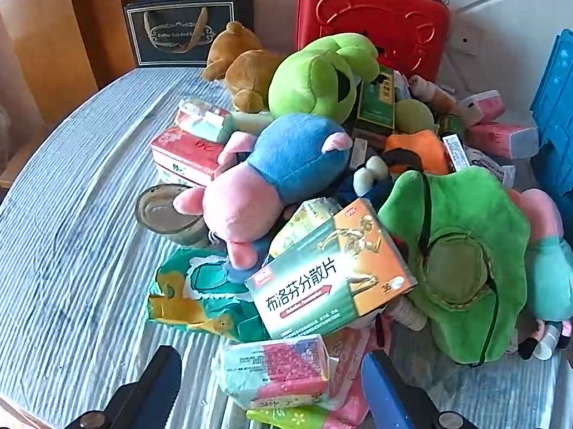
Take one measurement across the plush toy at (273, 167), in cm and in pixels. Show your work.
Actual size ~ 16.5 cm
Edges: (213, 232), (321, 116)
Apparent size = sqrt((321 - 213)**2 + (232 - 116)**2) = 158 px
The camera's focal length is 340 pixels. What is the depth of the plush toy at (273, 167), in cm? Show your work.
Depth = focal length * actual size / apparent size = 340 * 16.5 / 158 = 35.5 cm
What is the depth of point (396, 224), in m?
0.32
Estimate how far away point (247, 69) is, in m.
0.47
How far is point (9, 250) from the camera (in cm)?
43.8
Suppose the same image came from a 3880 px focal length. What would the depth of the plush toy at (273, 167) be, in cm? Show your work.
Depth = focal length * actual size / apparent size = 3880 * 16.5 / 158 = 405.2 cm
